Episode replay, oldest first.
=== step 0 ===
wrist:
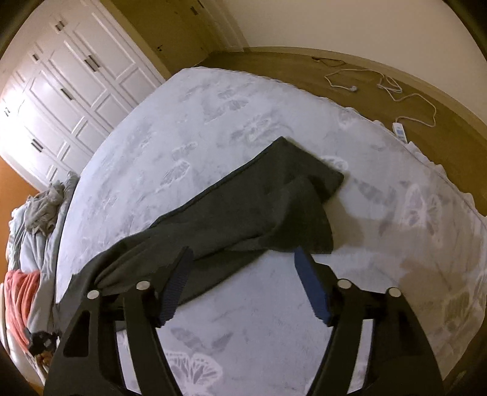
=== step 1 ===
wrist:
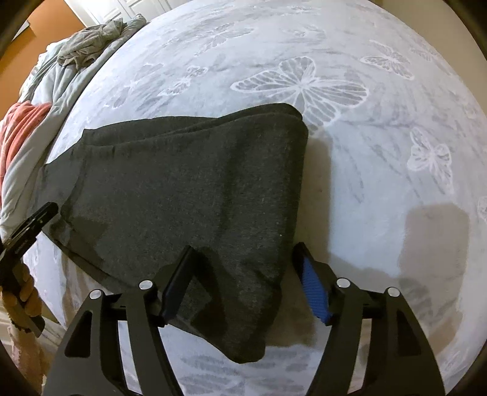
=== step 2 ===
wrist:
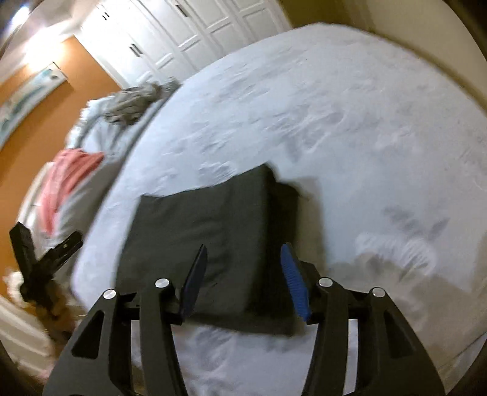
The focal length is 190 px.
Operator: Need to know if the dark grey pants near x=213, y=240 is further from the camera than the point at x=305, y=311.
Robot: Yes.
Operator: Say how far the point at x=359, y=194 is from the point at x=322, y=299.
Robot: 15.5 cm.
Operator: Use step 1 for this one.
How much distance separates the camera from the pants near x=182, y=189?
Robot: 14.3 cm.
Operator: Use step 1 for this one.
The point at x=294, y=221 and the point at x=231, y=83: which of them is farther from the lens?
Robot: The point at x=231, y=83.
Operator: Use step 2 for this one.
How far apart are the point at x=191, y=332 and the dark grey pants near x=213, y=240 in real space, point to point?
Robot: 12.7 cm.
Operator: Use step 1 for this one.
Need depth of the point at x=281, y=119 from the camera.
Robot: 12.5 cm.
